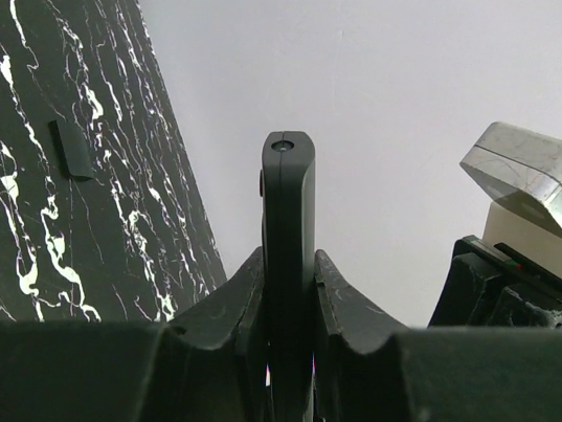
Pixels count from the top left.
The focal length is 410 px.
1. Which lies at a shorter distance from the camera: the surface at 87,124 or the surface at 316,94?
the surface at 87,124
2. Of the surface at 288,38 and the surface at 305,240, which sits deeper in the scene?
the surface at 288,38
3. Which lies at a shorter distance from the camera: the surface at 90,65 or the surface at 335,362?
the surface at 335,362
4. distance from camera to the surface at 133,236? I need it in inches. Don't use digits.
nineteen inches
